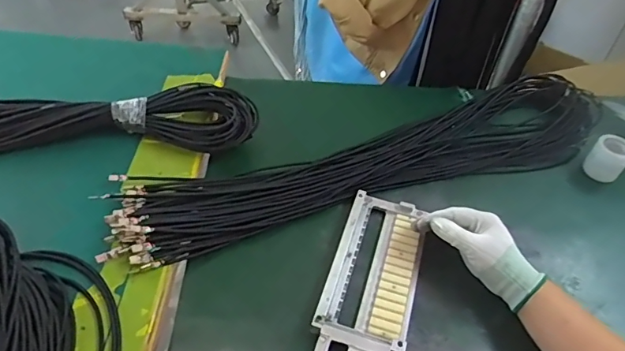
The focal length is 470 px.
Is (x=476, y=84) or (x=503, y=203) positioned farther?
(x=476, y=84)

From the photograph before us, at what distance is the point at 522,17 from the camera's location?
2.413ft

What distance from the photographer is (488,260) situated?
0.51 m

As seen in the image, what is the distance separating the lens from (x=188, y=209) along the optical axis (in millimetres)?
572

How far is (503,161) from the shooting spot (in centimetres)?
70.2

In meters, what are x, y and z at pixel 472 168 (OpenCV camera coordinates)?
(0.236, -0.010, 0.682)

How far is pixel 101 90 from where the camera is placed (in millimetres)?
844

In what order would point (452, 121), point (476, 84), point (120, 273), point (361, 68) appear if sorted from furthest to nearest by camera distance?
point (361, 68), point (476, 84), point (452, 121), point (120, 273)

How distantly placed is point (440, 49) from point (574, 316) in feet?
1.85

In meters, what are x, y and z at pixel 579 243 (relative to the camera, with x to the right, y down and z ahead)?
(0.350, 0.089, 0.599)

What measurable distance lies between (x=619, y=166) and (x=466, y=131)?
0.755 feet

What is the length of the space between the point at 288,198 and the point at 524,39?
0.49 meters

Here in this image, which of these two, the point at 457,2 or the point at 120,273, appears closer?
the point at 120,273

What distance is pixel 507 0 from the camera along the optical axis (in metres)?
0.73

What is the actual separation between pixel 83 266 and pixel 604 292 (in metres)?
0.61

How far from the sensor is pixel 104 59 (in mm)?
846

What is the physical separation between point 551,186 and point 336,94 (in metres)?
0.36

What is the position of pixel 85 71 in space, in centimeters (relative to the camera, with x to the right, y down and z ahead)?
(-39.9, -18.4, 84.4)

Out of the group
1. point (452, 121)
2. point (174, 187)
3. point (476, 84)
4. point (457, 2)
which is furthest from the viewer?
point (476, 84)

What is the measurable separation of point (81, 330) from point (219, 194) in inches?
8.28

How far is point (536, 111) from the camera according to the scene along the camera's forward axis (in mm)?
748

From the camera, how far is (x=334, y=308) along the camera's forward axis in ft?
1.66

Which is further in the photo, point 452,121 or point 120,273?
point 452,121
